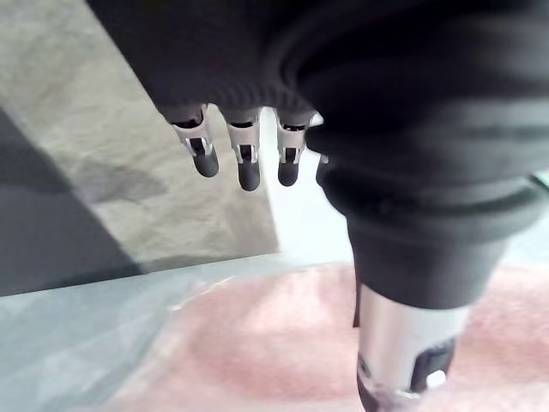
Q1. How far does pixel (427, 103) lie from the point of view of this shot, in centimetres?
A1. 4.4 centimetres

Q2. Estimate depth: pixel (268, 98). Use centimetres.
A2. 7.8 centimetres

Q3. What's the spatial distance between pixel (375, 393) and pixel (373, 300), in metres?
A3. 0.042 metres

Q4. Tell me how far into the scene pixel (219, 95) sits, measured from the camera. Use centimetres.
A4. 8.3 centimetres

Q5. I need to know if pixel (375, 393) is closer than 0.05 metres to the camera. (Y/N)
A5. N

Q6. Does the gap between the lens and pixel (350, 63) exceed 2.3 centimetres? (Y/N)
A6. Y

